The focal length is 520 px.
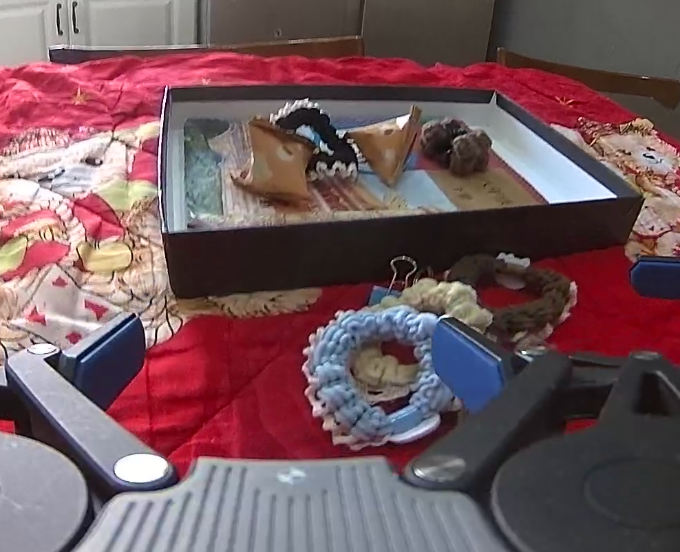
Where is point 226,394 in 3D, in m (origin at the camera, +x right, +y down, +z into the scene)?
(-0.047, 0.051, 0.211)

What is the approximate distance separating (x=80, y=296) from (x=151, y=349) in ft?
0.17

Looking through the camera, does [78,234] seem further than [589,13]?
No

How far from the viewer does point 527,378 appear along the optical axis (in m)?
0.09

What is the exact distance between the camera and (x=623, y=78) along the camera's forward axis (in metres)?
0.88

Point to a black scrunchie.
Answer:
(320,135)

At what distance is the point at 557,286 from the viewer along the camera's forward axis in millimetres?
268

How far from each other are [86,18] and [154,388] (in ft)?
5.53

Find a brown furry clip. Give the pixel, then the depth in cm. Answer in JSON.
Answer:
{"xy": [458, 146], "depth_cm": 36.8}

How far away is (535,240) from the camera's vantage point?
0.30 metres

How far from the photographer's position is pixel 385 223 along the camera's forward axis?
0.26 meters

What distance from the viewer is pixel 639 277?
197 millimetres

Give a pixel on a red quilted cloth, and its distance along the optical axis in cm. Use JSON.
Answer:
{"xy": [10, 201], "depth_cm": 29.3}

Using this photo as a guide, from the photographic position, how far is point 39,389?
78mm

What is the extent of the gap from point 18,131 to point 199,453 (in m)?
0.35

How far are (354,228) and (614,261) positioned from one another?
197 millimetres

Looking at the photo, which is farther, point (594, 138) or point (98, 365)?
point (594, 138)

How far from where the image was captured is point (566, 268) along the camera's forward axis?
1.018 feet

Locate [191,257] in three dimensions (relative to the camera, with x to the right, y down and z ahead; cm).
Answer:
(-7.0, -0.8, 23.8)

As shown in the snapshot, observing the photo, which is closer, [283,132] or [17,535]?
[17,535]
